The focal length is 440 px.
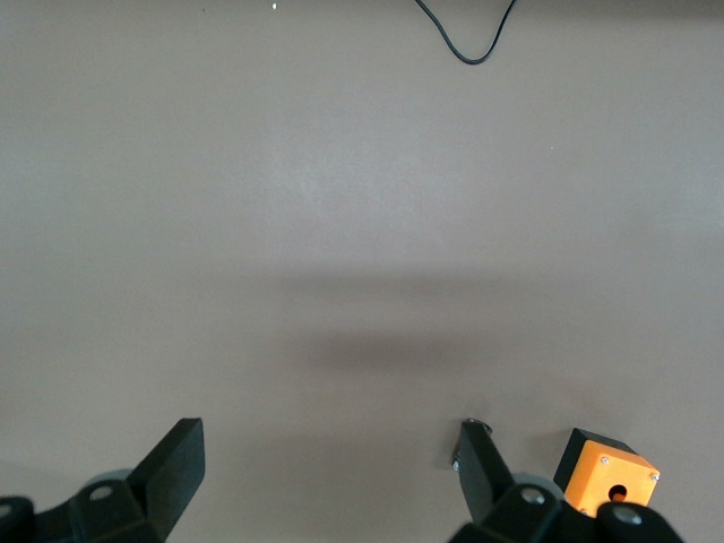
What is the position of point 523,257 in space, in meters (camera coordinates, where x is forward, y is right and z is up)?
(0.507, 0.184, 0.018)

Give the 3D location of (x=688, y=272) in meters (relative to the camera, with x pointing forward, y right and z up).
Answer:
(0.507, 0.378, 0.001)

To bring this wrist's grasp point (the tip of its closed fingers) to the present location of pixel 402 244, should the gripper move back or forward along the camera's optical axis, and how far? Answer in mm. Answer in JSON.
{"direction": "forward", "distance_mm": 343}

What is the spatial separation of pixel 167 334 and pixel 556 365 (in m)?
0.467

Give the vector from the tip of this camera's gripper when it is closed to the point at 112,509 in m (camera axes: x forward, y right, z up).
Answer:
(-0.063, -0.048, 0.005)

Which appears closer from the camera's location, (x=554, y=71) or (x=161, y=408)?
(x=554, y=71)

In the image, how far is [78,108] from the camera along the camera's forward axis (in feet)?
1.614

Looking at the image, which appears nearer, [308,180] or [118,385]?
[308,180]

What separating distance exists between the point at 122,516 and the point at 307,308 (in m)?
0.419

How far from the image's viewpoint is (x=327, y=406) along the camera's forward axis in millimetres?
532

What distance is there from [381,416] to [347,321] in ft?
0.411

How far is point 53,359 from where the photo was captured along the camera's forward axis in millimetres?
529

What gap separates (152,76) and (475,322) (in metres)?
0.464

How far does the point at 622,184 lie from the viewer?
1.626 feet

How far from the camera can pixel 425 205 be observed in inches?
19.72

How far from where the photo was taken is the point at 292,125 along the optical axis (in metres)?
0.492

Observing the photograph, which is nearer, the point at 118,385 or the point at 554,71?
the point at 554,71

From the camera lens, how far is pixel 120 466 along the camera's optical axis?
1.787 feet

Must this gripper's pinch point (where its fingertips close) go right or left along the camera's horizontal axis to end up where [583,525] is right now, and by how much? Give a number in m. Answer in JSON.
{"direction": "right", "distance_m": 0.061}

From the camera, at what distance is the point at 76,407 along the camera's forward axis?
53.6 cm

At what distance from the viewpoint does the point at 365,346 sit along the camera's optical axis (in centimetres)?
52.2

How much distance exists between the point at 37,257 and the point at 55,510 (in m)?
0.520

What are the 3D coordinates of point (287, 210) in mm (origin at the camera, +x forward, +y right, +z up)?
(504, -88, 72)

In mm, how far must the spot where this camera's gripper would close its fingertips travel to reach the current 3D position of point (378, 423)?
391

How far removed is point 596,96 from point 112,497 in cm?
55.6
